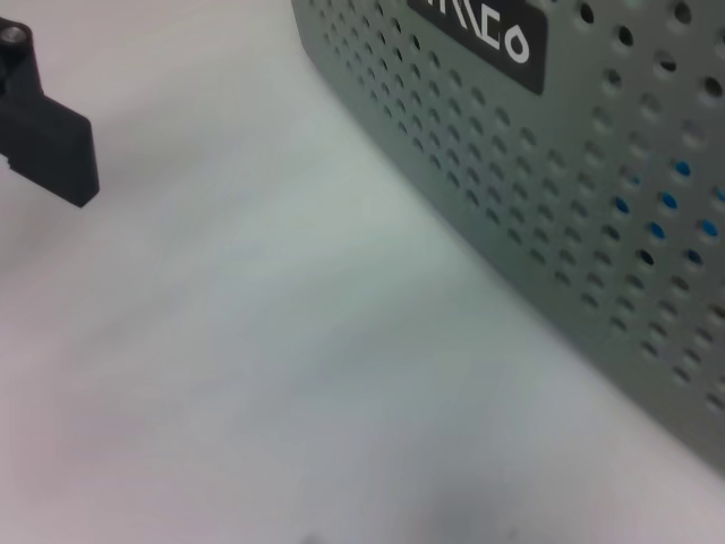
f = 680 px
- Is pixel column 646, row 511 more remote from the camera than pixel column 144, row 371?
= No
- Tell me how far it is between pixel column 41, row 374 and pixel column 610, row 333. Measure in cm.
= 18.7
- is pixel column 359, row 510 further away than 10 centimetres from cam
= Yes
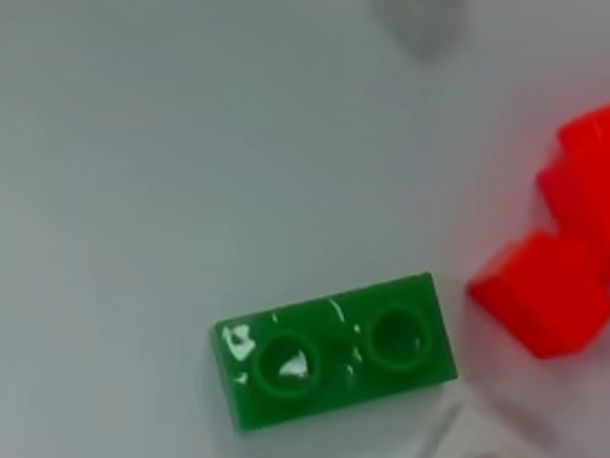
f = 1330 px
- Tell me how far it is between pixel column 377, row 448 and pixel column 282, row 293. Measure in cm.
= 2.5
- is pixel column 170, row 58 further away than 40 centimetres from cam
= No
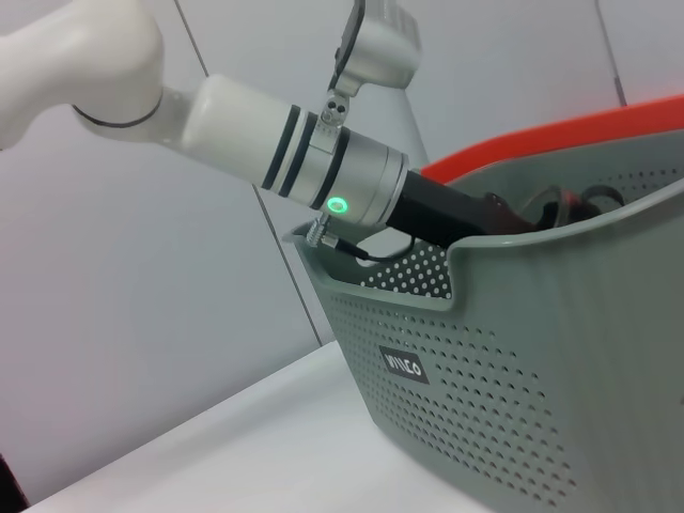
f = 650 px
- Tell me how far it is between pixel column 375, row 475 and pixel column 93, row 56. Measure in cm.
= 35.5
- is pixel column 300, row 405 further away than 100 centimetres from cam
= No
